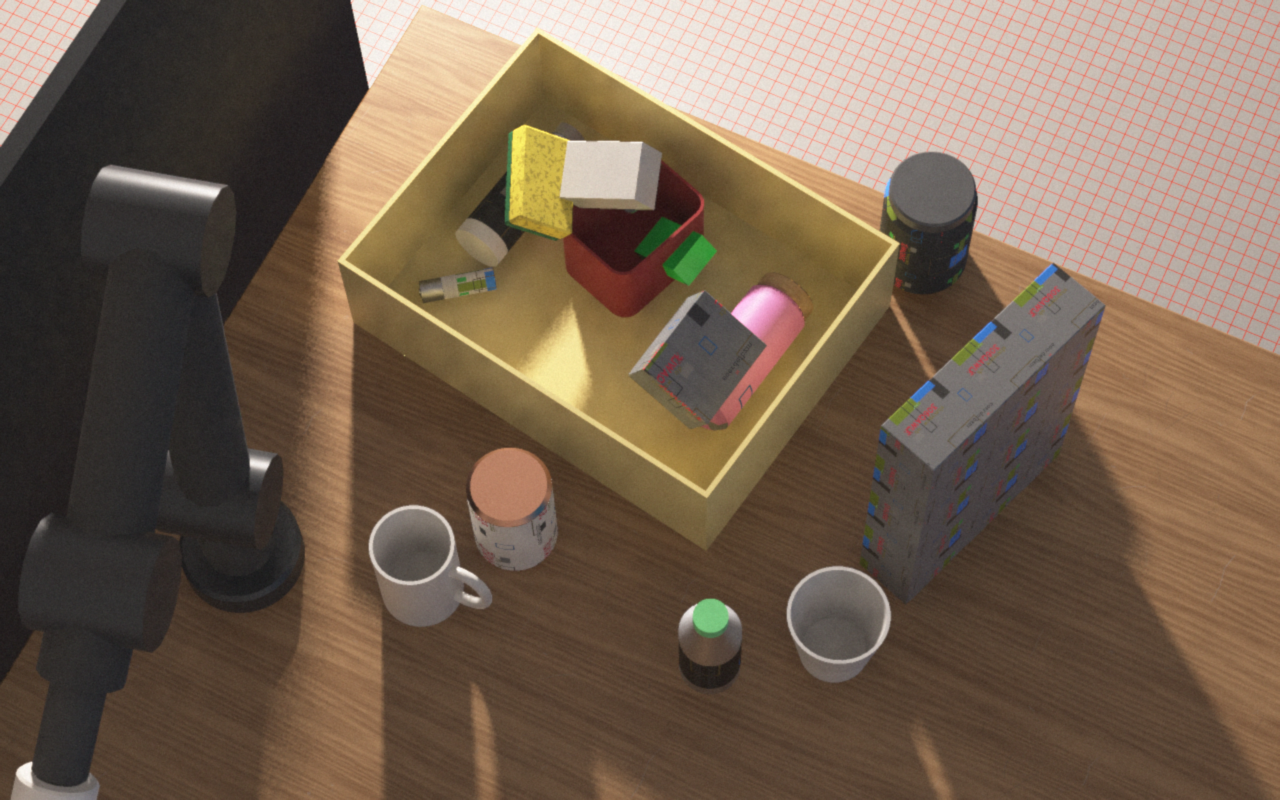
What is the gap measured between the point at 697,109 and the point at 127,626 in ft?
5.60

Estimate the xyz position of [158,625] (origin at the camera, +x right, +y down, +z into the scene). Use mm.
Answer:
(-337, 158, 1827)

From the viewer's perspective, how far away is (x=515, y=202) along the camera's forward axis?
233.4cm

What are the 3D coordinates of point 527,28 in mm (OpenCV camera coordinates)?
(-147, -485, 3415)

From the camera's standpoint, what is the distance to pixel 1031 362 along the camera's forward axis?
2077 millimetres

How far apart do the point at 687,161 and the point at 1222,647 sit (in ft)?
2.16

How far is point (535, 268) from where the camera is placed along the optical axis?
2451 millimetres

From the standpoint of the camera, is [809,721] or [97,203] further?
[809,721]

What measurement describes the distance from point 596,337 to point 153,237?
0.64 meters

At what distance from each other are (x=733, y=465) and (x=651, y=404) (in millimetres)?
173

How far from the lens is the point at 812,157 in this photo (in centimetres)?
332.4

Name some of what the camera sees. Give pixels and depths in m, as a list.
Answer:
- battery [457, 285]: 2.423 m
- sponge [537, 184]: 2.345 m

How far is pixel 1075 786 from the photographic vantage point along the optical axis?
223.1cm

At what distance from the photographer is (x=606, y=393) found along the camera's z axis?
2.40 m

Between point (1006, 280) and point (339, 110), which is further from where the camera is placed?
point (339, 110)

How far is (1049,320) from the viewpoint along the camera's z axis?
2.09 metres

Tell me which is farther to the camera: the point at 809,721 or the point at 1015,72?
the point at 1015,72

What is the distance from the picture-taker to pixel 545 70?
2.48 meters
